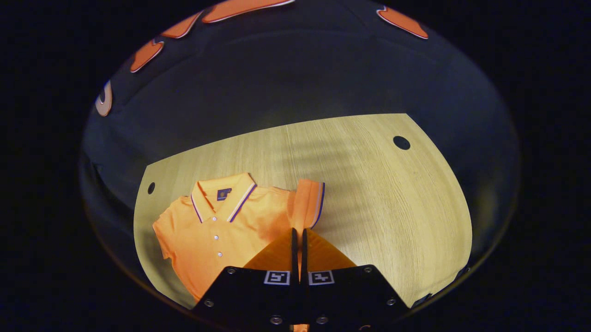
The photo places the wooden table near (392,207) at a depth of 0.236 m.
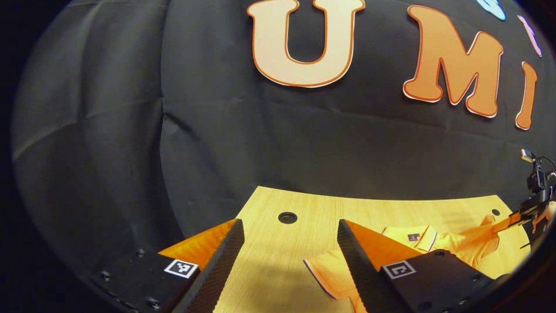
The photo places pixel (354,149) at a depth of 0.506 m.
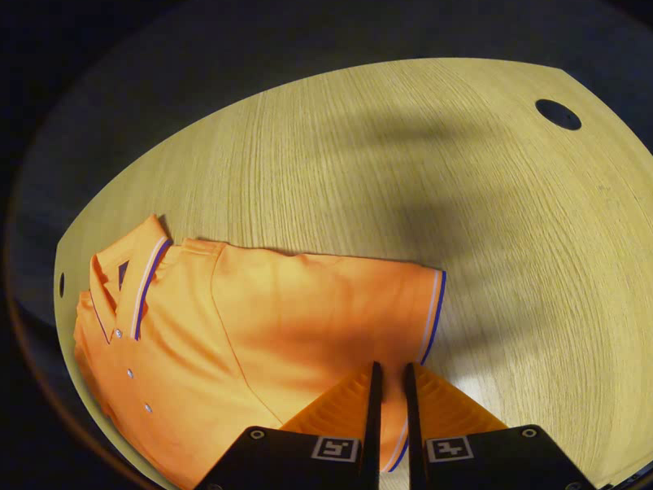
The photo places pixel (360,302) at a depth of 0.142 m.
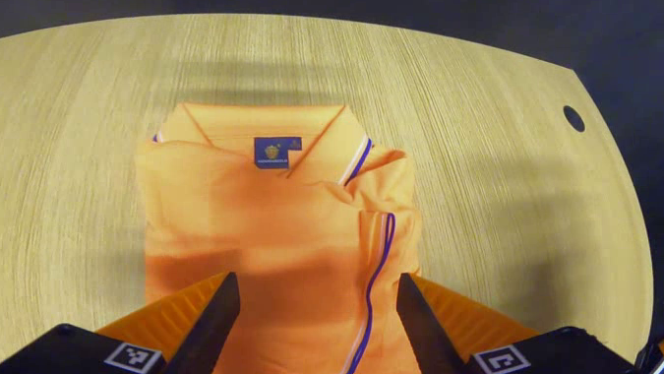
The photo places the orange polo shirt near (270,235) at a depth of 0.221 m.
